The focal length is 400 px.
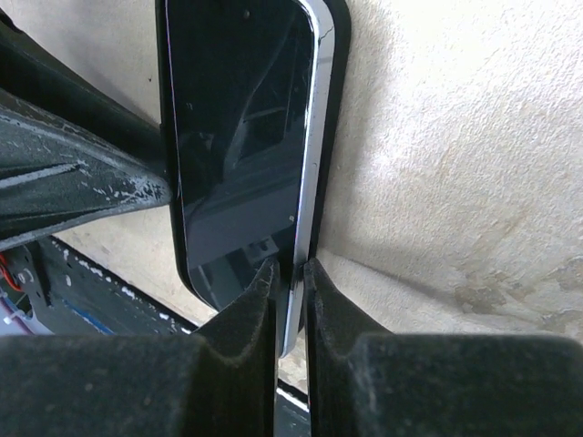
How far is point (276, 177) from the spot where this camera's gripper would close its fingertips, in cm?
3.3

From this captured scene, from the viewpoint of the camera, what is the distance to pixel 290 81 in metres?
0.13

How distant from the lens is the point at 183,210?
186mm

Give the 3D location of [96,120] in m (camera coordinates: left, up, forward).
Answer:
(0.082, 0.041, 0.168)

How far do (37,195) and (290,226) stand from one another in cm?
9.5

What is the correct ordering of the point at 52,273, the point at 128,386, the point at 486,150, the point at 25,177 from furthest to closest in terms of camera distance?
the point at 52,273, the point at 25,177, the point at 486,150, the point at 128,386

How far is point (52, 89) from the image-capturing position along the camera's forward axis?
0.16 metres

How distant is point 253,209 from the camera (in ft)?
0.52

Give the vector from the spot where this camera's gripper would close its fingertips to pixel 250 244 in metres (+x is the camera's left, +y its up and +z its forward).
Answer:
(0.018, 0.007, 0.019)

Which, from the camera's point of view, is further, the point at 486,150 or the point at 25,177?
the point at 25,177

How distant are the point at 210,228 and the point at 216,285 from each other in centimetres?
3.2

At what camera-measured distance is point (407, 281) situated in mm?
146

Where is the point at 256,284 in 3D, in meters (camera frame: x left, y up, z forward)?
(0.010, -0.019, 0.113)

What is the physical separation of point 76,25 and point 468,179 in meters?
0.19

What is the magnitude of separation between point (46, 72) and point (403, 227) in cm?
14.8

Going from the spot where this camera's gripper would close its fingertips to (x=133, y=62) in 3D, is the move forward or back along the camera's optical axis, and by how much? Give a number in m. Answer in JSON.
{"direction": "forward", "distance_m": 0.031}

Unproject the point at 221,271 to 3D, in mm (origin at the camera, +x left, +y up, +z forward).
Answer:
(33, -25, 188)

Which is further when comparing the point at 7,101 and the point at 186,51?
the point at 186,51

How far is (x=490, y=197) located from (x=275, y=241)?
0.08 meters

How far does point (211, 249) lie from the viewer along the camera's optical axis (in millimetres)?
186

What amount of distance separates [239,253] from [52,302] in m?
0.27

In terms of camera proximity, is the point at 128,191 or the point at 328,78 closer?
the point at 328,78

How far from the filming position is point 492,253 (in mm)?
123

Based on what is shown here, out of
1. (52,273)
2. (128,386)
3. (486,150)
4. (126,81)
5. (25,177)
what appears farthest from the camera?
(52,273)

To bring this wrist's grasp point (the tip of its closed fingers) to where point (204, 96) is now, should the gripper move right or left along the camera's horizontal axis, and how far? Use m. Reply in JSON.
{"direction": "left", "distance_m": 0.034}

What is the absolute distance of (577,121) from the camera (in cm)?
9.8

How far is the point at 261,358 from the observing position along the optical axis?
61mm
